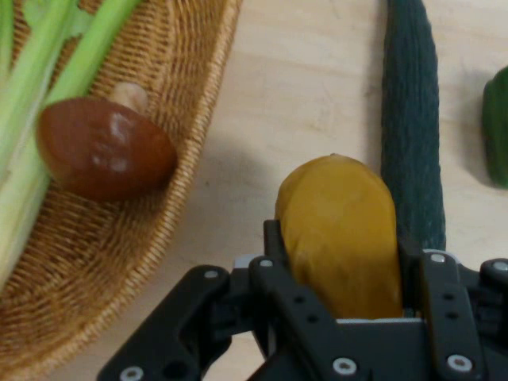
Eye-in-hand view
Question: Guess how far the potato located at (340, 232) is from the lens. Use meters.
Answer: 0.164 m.

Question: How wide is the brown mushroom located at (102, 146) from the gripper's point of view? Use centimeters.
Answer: 6.5 cm.

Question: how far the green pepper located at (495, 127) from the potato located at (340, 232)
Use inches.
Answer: 7.9 in.

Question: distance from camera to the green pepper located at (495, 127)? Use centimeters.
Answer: 31.2 cm.

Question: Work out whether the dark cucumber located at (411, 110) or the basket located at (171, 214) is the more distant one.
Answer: The dark cucumber.

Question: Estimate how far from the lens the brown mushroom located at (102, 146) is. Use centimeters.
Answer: 24.6 cm.

